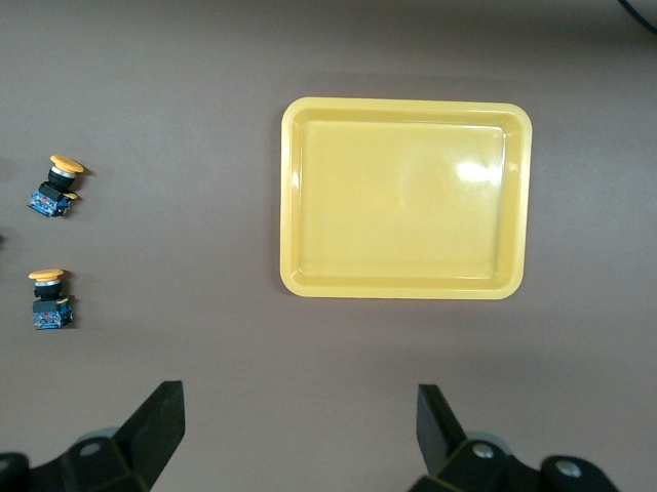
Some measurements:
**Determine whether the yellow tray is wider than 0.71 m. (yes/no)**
No

